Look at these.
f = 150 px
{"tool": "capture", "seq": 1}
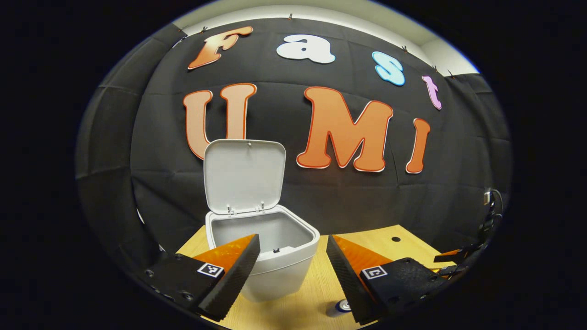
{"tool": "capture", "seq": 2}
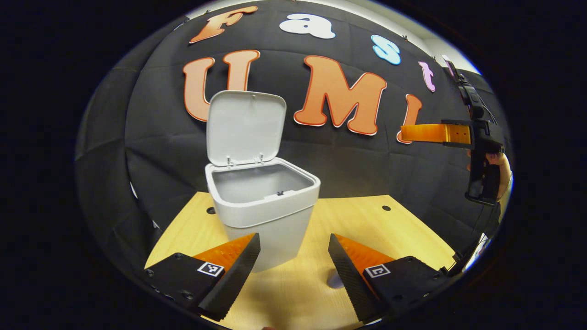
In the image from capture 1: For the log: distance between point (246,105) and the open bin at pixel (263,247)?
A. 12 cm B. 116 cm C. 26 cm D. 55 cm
D
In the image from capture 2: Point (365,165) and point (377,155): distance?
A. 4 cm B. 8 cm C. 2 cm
B
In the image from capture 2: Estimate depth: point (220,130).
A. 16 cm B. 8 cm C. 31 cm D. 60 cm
C
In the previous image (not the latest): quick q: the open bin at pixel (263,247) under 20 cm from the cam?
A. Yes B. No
B
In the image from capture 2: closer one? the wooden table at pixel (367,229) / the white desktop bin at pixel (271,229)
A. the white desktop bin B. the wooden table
A
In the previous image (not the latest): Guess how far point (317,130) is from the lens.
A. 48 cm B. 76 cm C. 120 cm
A
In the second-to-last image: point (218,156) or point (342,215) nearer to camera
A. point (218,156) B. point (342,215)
A
